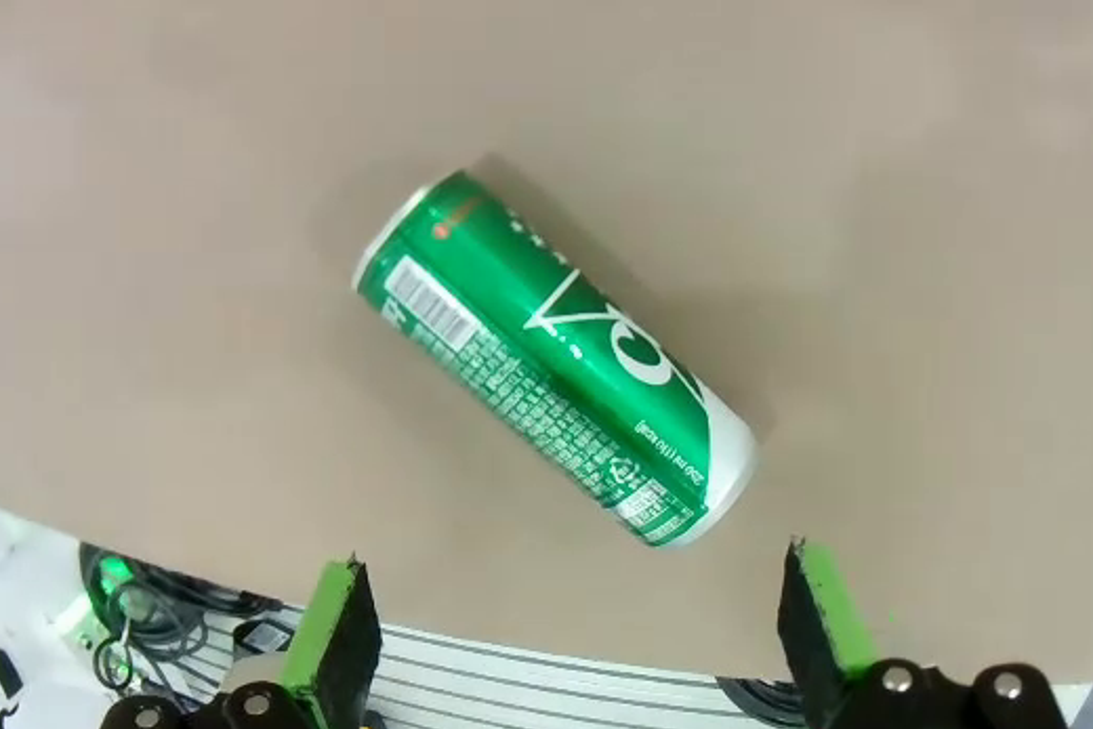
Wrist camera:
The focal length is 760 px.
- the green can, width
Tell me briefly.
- I'd say 4.9 cm.
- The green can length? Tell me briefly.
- I'd guess 13.4 cm.
